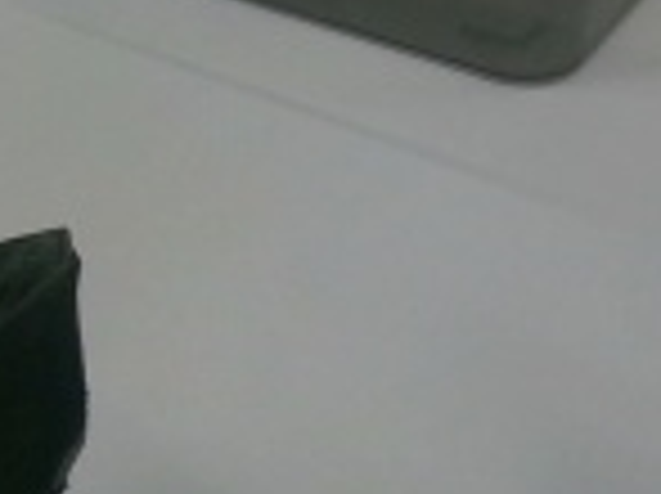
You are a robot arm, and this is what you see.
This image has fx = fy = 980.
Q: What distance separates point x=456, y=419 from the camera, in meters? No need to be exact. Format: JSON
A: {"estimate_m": 0.20}
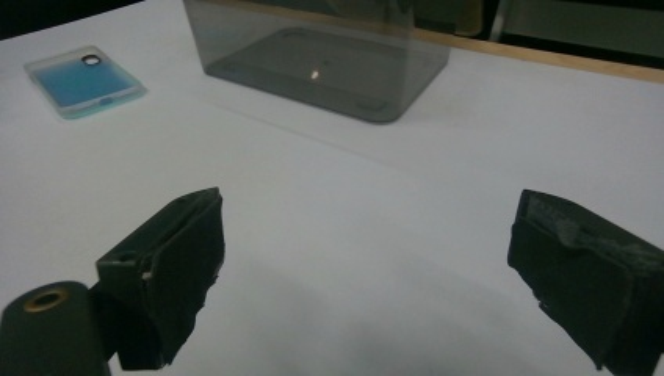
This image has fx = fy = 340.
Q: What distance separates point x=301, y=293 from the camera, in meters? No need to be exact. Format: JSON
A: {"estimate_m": 0.17}
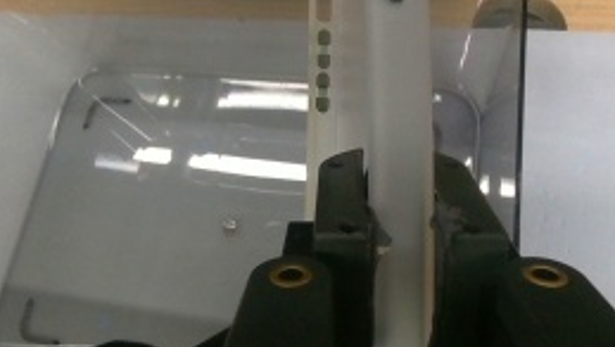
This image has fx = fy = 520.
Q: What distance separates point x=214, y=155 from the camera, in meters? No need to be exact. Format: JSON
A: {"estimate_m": 0.26}
